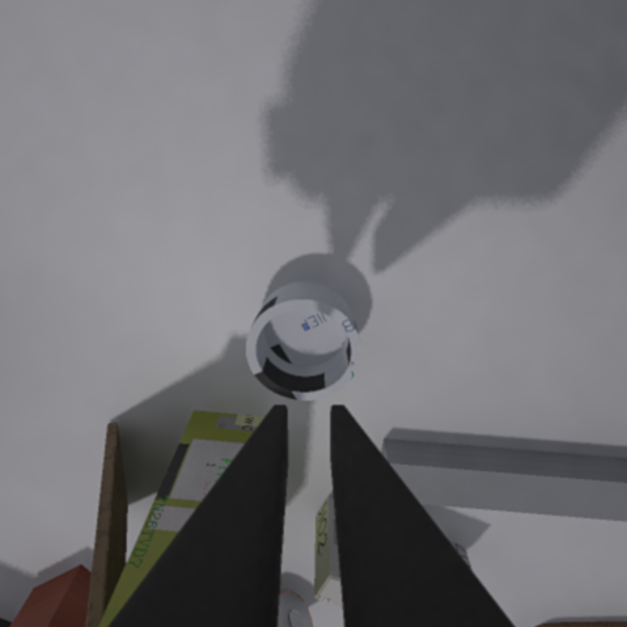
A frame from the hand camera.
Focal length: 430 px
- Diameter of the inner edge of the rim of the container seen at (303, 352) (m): 0.031
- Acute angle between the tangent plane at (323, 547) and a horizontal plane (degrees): 90
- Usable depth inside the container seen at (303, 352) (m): 0.015
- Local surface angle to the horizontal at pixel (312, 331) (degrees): 0
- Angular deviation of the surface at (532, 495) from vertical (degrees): 90
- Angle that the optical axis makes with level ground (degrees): 65
